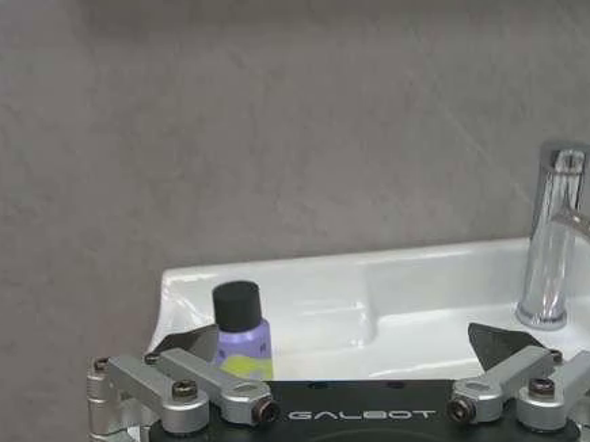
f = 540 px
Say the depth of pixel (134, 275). Looks like 57.7 cm.
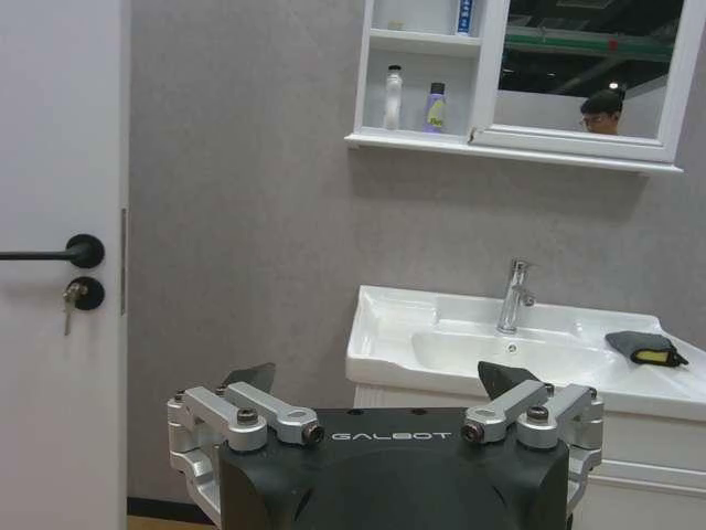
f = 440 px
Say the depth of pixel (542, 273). Looks like 109.9 cm.
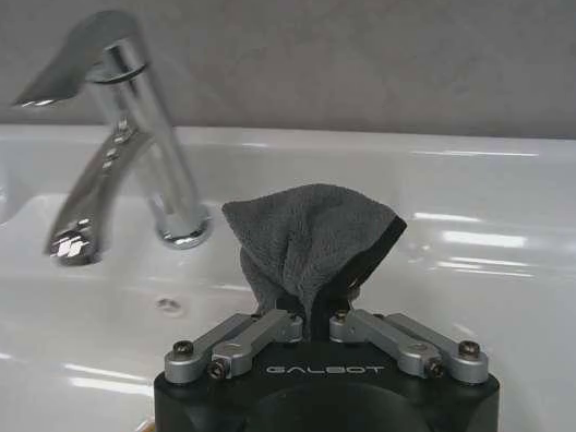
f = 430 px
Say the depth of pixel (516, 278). Looks like 31.6 cm.
